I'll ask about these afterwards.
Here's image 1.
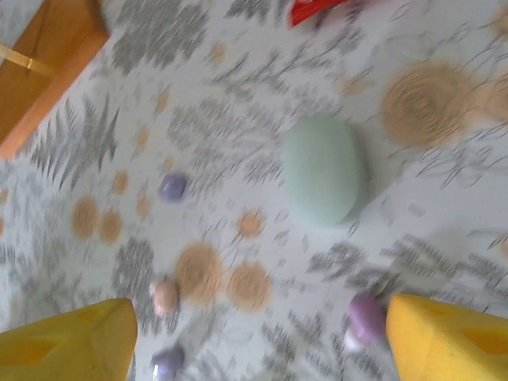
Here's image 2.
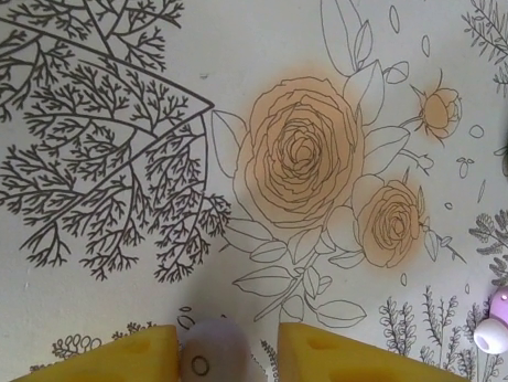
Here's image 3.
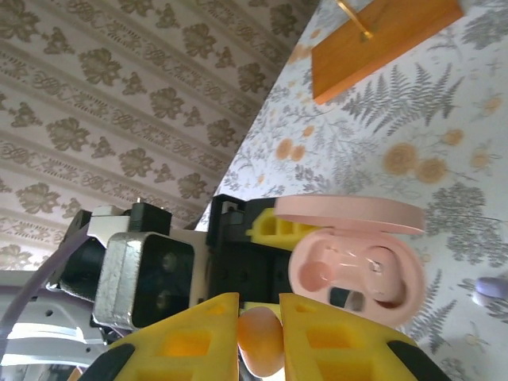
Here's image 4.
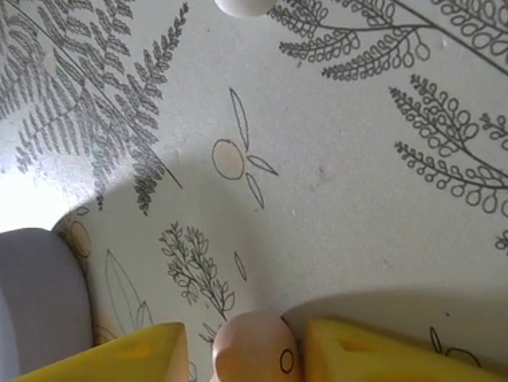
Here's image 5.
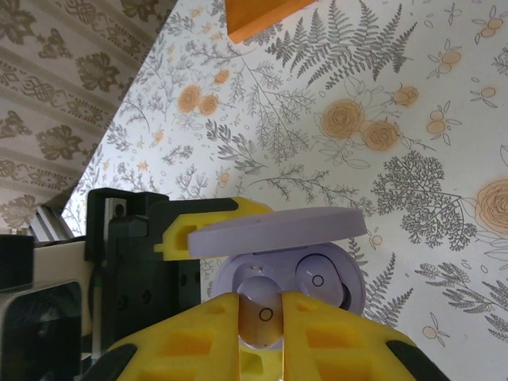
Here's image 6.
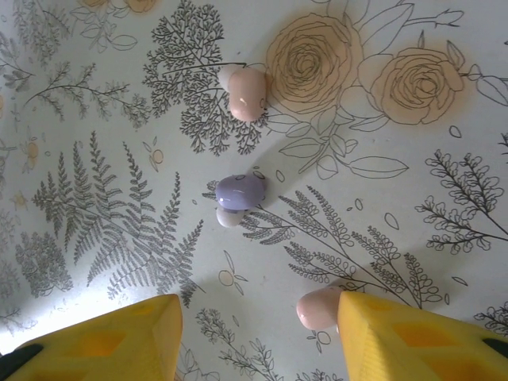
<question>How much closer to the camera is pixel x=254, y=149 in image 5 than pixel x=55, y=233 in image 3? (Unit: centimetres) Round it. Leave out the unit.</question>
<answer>30</answer>
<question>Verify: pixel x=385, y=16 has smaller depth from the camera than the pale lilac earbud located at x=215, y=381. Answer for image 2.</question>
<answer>no</answer>
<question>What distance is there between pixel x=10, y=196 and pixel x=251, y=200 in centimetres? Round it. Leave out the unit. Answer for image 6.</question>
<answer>23</answer>
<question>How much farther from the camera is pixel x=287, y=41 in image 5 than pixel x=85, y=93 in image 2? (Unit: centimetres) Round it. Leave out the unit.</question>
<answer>27</answer>
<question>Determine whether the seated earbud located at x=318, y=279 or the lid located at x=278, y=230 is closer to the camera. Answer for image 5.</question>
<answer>lid</answer>
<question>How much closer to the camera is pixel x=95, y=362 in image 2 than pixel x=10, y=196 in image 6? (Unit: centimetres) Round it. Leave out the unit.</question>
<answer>17</answer>
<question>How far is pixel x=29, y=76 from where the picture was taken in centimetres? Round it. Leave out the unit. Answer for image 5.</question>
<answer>47</answer>
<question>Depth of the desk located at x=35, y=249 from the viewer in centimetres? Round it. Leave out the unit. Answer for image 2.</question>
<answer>8</answer>
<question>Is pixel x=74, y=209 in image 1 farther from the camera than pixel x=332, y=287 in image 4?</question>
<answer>yes</answer>
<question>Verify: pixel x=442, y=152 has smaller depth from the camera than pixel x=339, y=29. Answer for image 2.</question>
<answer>no</answer>
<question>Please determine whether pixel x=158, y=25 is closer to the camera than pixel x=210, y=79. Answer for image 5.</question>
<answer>no</answer>
